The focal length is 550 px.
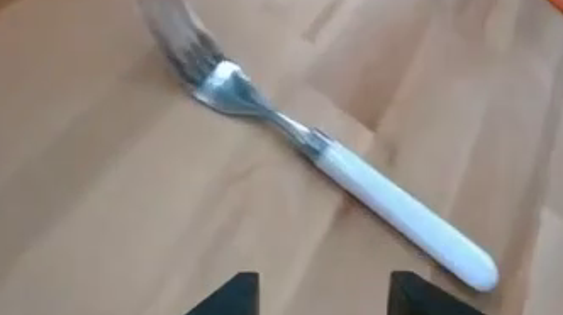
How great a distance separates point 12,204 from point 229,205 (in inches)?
2.62

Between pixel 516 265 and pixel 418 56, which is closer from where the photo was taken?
pixel 516 265

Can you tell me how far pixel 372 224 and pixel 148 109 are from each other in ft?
0.30

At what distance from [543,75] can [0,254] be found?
0.29 meters

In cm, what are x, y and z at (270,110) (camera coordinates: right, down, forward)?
(-0.4, -1.8, 21.3)

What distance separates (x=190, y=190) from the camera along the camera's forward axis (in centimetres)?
18.3

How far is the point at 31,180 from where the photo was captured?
0.16 metres

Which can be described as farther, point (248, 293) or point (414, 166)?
point (414, 166)

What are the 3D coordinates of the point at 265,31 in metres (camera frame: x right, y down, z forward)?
(-0.007, -0.053, 0.239)

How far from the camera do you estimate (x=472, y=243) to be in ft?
0.70

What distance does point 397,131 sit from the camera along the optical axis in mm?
241

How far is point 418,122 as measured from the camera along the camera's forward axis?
0.821 ft

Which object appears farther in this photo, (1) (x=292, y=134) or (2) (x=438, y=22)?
(2) (x=438, y=22)

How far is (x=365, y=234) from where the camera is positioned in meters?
0.20

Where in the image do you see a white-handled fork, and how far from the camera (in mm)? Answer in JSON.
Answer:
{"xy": [319, 163], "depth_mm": 208}

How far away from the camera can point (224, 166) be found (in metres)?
0.19

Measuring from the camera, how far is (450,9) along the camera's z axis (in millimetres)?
311

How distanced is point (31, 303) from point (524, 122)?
0.25 meters
